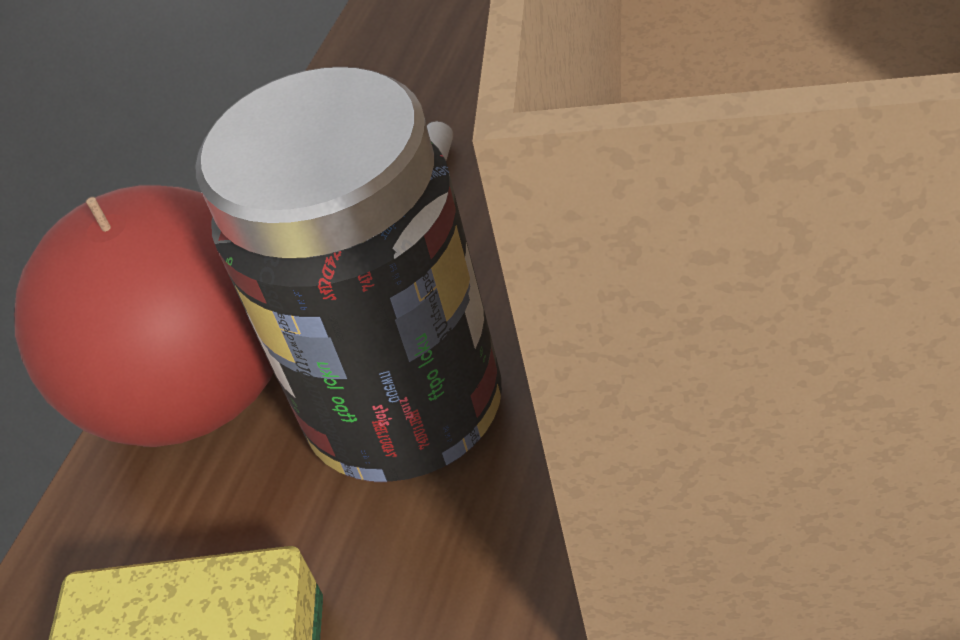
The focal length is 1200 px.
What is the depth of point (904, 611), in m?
0.25
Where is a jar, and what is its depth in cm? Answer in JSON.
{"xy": [354, 269], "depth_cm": 27.4}
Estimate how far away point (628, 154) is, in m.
0.16
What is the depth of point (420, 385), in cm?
30.7
